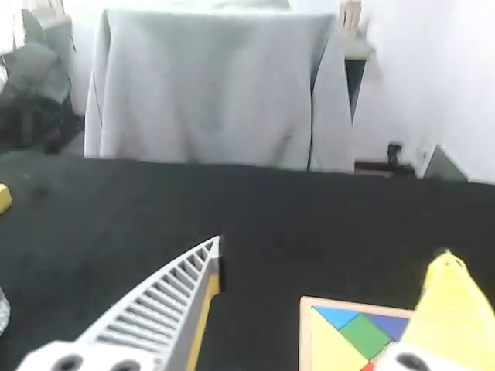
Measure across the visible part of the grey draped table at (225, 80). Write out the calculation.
Real size ≈ 49.7 cm
Endpoints: (91, 73), (347, 88)
Size in pixels = sqrt((347 - 91)^2 + (88 - 73)^2) = 256 px
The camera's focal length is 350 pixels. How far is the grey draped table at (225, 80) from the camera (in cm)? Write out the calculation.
Distance from the camera = focal length * real size / size in pixels = 350 * 49.7 / 256 = 67.9 cm
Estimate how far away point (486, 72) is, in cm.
141.0
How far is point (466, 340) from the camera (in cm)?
8.2
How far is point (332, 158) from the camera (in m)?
0.702
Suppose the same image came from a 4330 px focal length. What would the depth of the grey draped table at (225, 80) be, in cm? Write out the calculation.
Distance from the camera = focal length * real size / size in pixels = 4330 * 49.7 / 256 = 840.6 cm
